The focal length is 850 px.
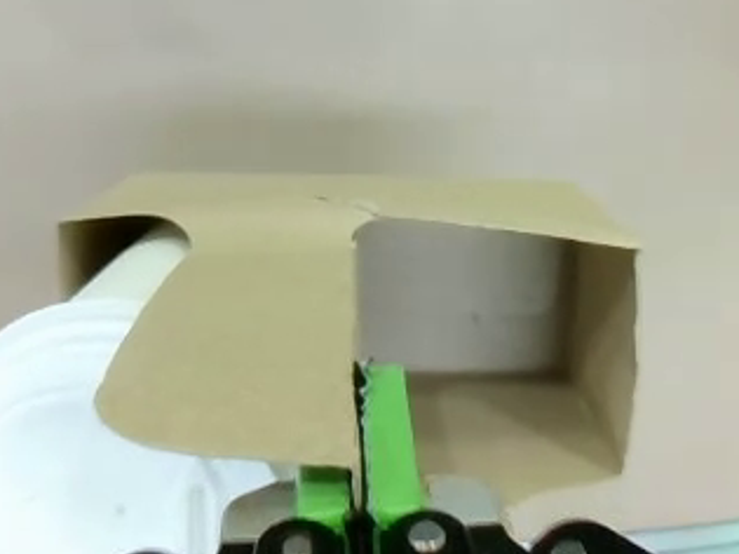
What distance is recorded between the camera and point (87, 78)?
456 millimetres

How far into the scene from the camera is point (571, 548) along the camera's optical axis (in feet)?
0.351

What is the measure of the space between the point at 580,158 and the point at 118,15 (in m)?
0.285

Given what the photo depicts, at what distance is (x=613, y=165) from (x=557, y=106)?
53mm

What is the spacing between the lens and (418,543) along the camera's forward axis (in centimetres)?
10.8

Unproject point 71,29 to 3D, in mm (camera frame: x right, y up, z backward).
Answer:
(-168, 139, -446)

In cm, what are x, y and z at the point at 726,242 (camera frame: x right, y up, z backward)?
(23.7, 2.0, -53.2)

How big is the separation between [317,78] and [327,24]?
3.1 cm

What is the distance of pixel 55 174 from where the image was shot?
0.471 meters

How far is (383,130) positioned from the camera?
0.484 m

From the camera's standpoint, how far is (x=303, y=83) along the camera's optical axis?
1.545 ft

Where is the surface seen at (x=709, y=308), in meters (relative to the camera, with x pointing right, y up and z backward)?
(0.230, -0.023, -0.545)

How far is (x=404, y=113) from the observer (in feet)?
1.583

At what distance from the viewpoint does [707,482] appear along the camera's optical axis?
0.591 meters

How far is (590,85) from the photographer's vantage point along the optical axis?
0.490 m

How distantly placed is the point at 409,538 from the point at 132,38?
0.406 metres

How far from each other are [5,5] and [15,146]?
0.083 metres
